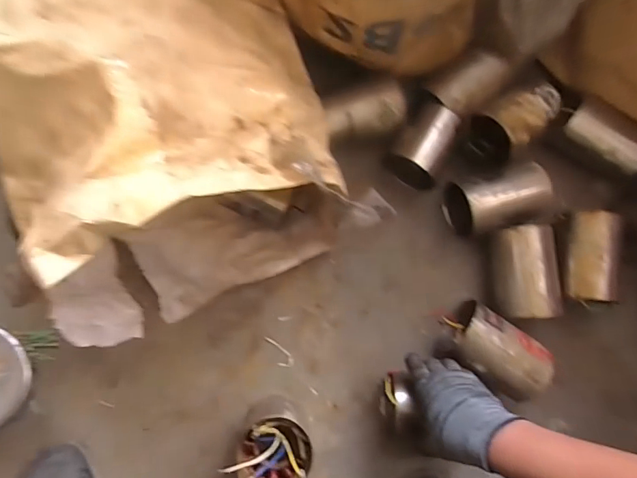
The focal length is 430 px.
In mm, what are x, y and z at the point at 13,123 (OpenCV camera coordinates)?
(-312, -119, 439)

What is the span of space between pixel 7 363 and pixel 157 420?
212 mm

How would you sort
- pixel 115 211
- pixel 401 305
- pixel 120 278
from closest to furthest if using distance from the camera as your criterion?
pixel 115 211 → pixel 120 278 → pixel 401 305

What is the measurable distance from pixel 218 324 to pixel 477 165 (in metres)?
0.465

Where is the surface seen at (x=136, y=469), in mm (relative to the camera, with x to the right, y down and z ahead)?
(-261, 330, 613)

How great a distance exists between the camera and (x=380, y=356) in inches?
26.20

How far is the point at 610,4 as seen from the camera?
0.606 m

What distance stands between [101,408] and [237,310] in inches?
9.35

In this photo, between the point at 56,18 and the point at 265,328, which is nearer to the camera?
the point at 56,18

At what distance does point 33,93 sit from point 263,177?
24.1 centimetres

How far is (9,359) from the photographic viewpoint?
52.6cm

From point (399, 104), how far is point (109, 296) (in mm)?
486

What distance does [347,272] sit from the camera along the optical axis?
68.0 centimetres

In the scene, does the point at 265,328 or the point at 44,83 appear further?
the point at 265,328

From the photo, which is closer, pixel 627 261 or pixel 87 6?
pixel 87 6

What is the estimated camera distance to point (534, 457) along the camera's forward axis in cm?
40.5

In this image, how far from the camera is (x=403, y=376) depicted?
595 mm

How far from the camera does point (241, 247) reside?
2.141ft

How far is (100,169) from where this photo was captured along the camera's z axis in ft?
1.199

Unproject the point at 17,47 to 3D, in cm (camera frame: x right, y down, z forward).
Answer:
(-28.3, -18.0, 40.2)

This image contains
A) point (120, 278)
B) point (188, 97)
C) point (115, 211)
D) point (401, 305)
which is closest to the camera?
point (115, 211)

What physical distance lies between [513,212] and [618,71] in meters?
0.255

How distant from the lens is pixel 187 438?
630 mm
